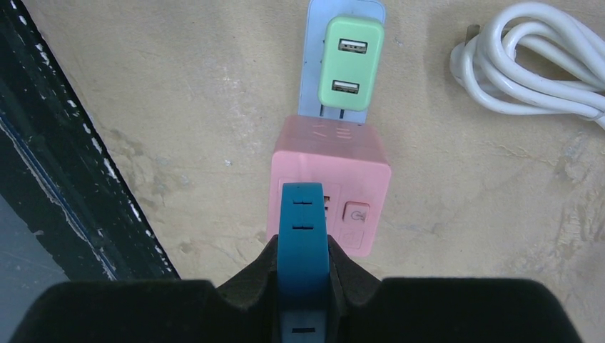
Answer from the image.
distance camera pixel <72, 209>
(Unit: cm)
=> Roughly 27.9 cm
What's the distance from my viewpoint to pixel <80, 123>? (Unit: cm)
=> Roughly 24.1 cm
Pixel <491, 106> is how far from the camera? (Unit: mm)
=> Roughly 177 mm
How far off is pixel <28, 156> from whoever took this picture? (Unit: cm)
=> Roughly 25.3 cm
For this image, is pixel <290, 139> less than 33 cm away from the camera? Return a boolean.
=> True
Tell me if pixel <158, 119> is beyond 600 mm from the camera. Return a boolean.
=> False
